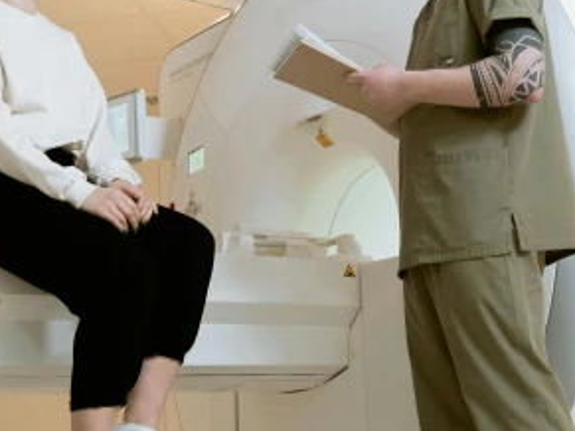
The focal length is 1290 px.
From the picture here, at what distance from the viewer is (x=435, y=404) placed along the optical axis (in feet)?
7.41

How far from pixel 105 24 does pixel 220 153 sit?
87.8 inches

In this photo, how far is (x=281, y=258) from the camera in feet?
8.46

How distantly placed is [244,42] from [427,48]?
103 cm

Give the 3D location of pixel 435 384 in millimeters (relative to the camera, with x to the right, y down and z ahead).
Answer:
(260, 297, 2262)

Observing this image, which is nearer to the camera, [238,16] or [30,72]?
[30,72]

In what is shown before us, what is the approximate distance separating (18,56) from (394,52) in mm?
895

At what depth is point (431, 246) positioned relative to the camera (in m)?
2.17

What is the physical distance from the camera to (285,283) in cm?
255

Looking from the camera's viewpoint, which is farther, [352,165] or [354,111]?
[352,165]

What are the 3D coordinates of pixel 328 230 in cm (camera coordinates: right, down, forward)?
(10, 4, 314)

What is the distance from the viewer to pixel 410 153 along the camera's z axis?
7.44 feet

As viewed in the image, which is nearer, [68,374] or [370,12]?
[68,374]

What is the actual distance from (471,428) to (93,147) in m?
0.82

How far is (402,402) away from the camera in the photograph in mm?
2590

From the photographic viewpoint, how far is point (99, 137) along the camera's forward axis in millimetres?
2288

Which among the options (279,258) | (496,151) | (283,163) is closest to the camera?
(496,151)

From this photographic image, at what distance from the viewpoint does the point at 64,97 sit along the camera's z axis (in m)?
2.22

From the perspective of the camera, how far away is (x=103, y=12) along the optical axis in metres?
5.15

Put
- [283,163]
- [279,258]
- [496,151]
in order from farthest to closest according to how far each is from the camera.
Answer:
[283,163] > [279,258] > [496,151]

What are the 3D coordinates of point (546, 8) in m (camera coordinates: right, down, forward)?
(0.51, -0.41, 2.56)

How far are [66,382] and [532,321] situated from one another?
2.66 ft

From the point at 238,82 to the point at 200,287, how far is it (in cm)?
117
